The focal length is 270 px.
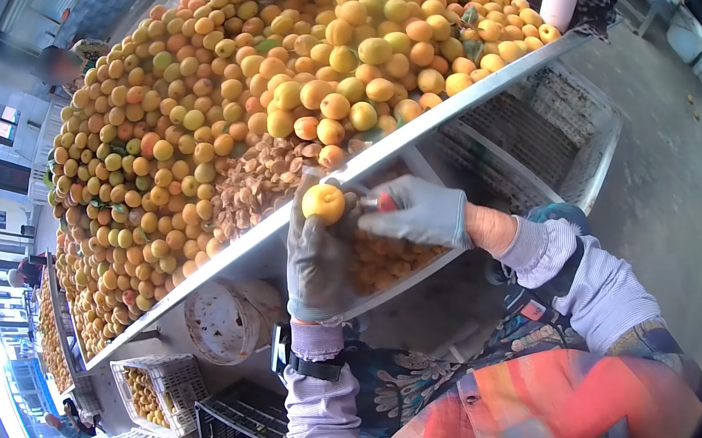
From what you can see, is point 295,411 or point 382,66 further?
point 382,66

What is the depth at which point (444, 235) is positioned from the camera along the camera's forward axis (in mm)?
244

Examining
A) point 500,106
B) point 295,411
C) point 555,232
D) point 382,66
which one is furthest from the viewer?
point 500,106

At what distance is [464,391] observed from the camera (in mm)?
250

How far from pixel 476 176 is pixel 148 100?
2.791 feet

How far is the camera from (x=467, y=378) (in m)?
0.27

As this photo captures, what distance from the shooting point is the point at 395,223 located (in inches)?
10.08

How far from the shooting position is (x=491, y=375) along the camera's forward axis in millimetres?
251

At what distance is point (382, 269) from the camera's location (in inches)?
27.80

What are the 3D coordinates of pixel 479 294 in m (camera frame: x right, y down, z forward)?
(0.371, 0.219, 0.697)

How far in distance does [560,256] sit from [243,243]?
430mm

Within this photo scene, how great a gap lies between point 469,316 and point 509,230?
1.893 feet

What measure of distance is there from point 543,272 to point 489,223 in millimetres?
82

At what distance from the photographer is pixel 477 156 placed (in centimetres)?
60.4

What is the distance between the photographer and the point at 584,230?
0.26 m

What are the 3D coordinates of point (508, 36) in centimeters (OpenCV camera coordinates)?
(27.6, -31.5, 33.1)

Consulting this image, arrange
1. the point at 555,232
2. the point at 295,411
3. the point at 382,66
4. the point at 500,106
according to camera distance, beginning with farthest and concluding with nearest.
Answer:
the point at 500,106 → the point at 382,66 → the point at 295,411 → the point at 555,232

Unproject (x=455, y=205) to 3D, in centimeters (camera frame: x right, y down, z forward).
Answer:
(9.7, -1.2, 23.8)

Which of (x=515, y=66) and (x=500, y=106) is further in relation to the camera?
(x=500, y=106)

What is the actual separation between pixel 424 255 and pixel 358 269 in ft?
0.63

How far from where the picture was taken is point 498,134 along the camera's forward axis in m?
0.72

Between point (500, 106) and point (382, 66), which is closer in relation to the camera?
point (382, 66)

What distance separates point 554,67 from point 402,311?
2.715 feet
